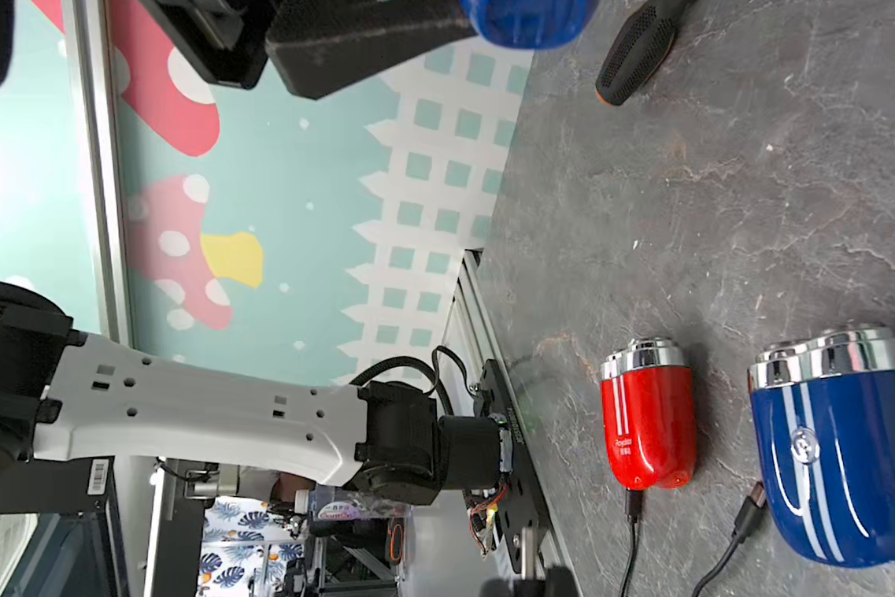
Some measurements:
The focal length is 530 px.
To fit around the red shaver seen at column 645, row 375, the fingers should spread five centimetres.
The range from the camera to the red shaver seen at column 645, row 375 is twenty-seven centimetres.
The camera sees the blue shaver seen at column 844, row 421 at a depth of sixteen centimetres.
